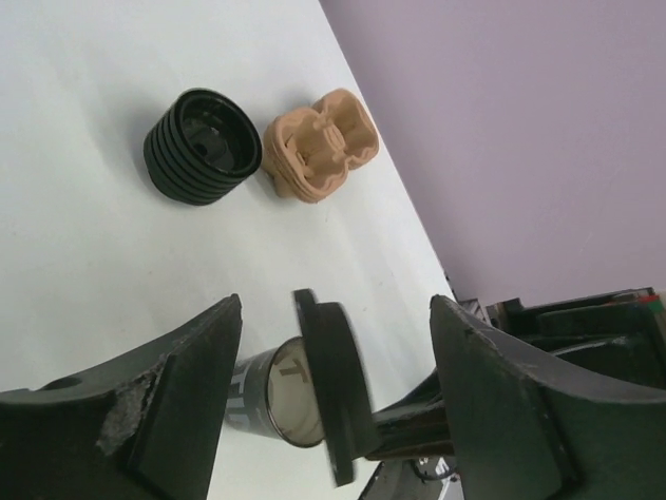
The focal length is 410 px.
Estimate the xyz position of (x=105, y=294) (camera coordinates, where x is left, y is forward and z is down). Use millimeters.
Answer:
(185, 333, 36)

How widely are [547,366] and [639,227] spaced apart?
752 mm

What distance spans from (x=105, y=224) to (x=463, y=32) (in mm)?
648

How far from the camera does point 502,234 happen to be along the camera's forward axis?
795mm

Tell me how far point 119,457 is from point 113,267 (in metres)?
0.32

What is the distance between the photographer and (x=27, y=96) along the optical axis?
33.2 cm

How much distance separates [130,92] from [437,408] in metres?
0.40

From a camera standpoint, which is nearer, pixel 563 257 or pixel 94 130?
pixel 94 130

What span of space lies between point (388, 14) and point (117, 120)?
571mm

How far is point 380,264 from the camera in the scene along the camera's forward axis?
2.114 feet

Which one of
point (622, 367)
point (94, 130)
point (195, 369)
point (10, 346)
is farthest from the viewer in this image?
point (94, 130)

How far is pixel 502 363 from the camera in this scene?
0.273 feet

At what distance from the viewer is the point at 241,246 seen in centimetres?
45.1

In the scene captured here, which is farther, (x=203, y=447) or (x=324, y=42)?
(x=324, y=42)

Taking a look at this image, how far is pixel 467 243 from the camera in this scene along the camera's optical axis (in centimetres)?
84.0

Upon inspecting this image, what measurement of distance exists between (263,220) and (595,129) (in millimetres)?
555

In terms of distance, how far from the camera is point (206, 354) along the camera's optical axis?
10.7cm

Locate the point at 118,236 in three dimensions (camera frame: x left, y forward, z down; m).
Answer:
(0.184, 0.355, -0.011)

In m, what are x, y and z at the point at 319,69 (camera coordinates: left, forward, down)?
(0.022, 0.671, -0.294)

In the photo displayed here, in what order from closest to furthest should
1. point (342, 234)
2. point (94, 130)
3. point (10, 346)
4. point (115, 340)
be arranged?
point (10, 346) < point (115, 340) < point (94, 130) < point (342, 234)

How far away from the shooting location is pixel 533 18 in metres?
0.64

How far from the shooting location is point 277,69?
1.928ft

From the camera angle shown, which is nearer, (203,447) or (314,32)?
(203,447)
